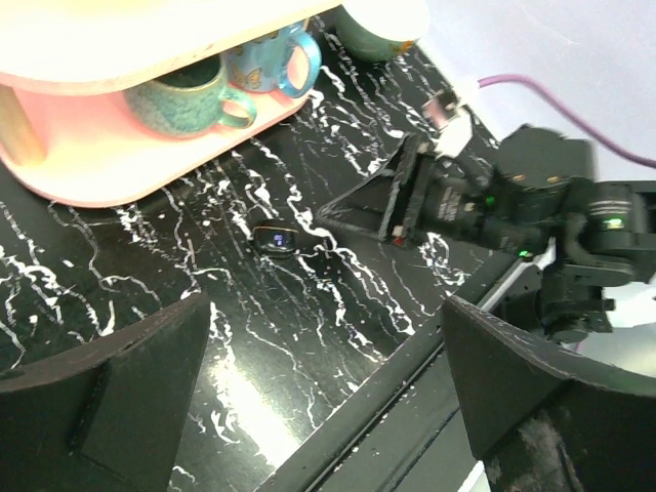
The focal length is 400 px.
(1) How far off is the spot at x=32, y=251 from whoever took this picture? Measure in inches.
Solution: About 15.4in.
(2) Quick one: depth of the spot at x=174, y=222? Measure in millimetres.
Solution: Depth: 449mm.
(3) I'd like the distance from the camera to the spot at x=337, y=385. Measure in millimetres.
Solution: I'd estimate 450mm.
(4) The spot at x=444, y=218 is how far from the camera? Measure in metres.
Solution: Somewhere near 0.366m.
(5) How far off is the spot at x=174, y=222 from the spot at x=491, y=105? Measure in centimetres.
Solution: Approximately 61.2cm.
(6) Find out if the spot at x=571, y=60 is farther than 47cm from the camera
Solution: yes
